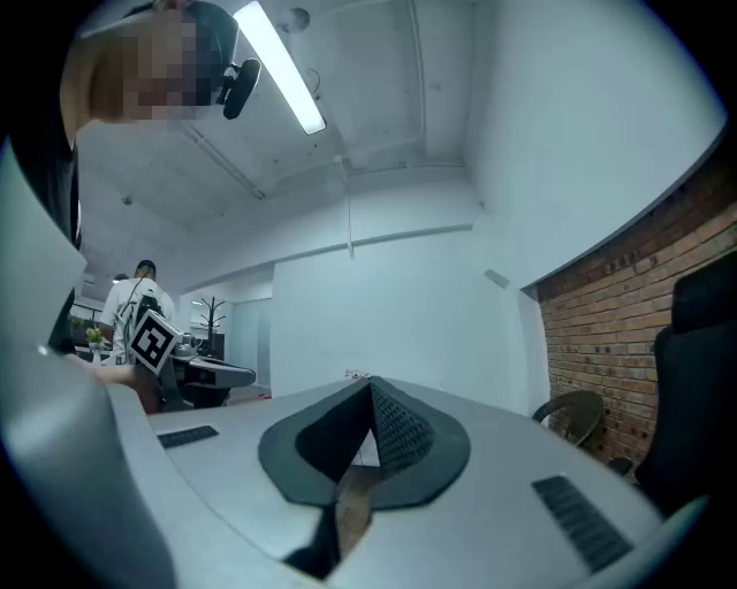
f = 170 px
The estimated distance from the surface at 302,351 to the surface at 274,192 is 2.51 m.
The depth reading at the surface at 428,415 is 0.06 m.
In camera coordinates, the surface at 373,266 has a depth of 1.72 m.
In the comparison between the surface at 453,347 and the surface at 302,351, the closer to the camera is the surface at 453,347.
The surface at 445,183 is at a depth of 1.69 m.
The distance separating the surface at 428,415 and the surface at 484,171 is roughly 2.05 m.
